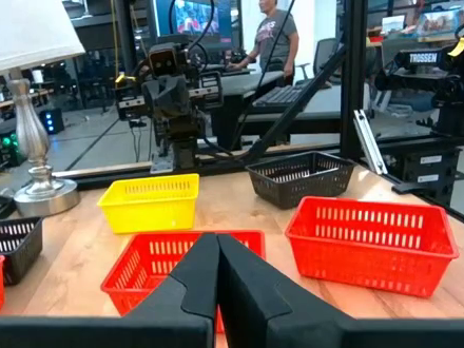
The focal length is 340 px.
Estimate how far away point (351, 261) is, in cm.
33.9
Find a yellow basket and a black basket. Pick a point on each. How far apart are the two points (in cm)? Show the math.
Yellow basket: pixel (149, 204), depth ≈ 50.2 cm
Black basket: pixel (308, 182), depth ≈ 54.4 cm
Offset in the image plane ≈ 25.1 cm
Depth offset = 54.4 − 50.2 = 4.2 cm
Total distance = √(offset in the image plane² + depth offset²) = √(25.1² + 4.2²) = 25.4 cm
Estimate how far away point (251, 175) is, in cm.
60.6
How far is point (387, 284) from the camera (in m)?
0.33
